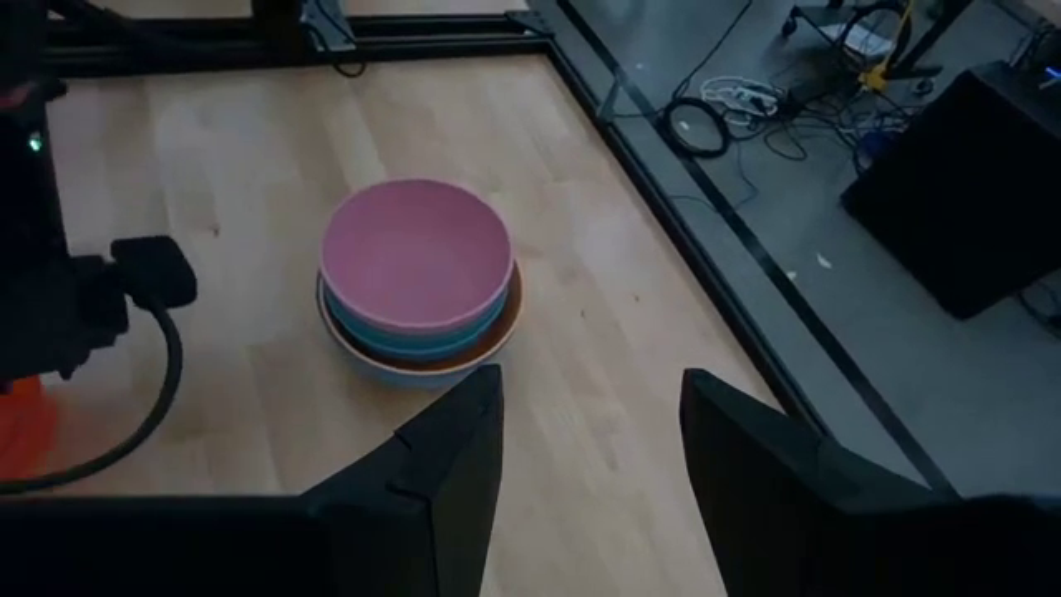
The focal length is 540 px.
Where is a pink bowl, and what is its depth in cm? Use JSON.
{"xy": [418, 246], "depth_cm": 46.8}
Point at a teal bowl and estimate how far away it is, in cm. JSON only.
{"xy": [406, 373], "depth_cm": 42.0}
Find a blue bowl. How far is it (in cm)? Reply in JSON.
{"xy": [433, 347], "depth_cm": 40.9}
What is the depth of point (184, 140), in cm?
56.6
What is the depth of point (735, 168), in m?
2.076
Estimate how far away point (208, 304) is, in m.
0.474
